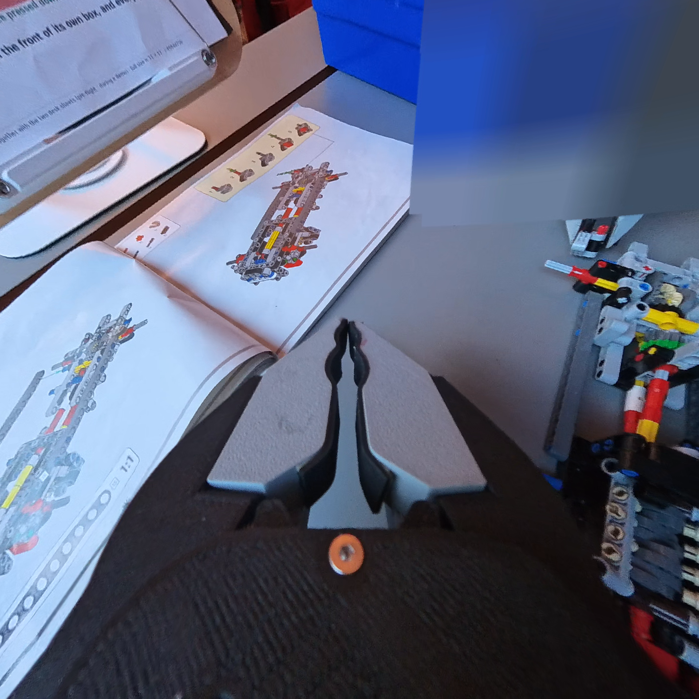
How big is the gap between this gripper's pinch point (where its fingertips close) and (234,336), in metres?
0.074

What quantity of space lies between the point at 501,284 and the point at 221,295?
209mm

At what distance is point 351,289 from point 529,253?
0.141 metres

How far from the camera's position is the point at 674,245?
0.726 ft

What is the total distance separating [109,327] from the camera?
0.634ft

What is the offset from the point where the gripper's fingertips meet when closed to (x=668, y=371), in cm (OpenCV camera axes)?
(16.8, 2.6, 0.2)

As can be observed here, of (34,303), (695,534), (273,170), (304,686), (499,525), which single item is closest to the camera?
(304,686)

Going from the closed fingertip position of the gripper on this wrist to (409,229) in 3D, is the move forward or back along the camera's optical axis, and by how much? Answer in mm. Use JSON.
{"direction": "forward", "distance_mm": 95}

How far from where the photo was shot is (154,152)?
0.317 m

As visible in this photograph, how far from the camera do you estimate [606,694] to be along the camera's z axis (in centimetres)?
3.7

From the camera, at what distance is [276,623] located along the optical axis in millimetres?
43

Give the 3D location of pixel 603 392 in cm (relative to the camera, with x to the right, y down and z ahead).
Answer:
(15.2, 2.6, 17.6)

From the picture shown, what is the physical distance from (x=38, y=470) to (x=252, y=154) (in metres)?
0.312

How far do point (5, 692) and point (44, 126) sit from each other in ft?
0.995

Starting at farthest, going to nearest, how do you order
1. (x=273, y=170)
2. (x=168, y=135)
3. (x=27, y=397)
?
1. (x=168, y=135)
2. (x=273, y=170)
3. (x=27, y=397)

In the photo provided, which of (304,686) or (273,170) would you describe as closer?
(304,686)

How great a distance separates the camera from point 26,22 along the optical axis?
18.6 cm

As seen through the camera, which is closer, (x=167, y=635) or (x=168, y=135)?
(x=167, y=635)

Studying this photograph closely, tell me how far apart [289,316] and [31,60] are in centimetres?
23.0

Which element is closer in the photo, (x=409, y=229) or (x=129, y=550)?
(x=129, y=550)

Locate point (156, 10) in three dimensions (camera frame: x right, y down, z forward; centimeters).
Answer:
(-15.1, -26.6, 23.0)

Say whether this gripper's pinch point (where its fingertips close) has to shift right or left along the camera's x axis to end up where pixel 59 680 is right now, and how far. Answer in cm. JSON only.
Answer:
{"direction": "left", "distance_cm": 3.9}

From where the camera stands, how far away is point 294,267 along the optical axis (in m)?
0.230

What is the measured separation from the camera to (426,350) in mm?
196

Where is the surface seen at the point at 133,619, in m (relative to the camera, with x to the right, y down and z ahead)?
(-0.032, 0.039, 0.043)

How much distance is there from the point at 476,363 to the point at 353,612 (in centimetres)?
17.0

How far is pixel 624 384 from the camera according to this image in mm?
170
